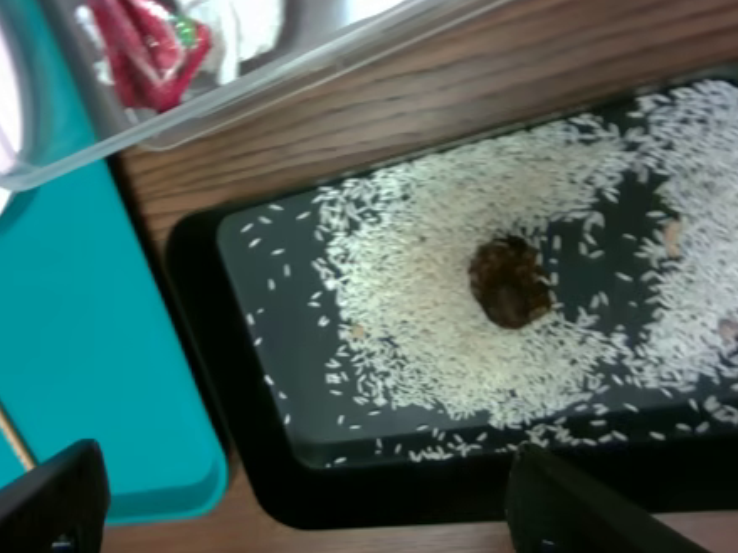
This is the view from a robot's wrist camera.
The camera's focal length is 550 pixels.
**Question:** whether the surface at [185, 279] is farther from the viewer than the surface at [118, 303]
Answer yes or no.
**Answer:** No

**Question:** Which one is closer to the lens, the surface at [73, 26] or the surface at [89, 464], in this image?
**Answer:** The surface at [89, 464]

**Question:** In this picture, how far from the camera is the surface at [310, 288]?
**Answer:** Approximately 0.296 m

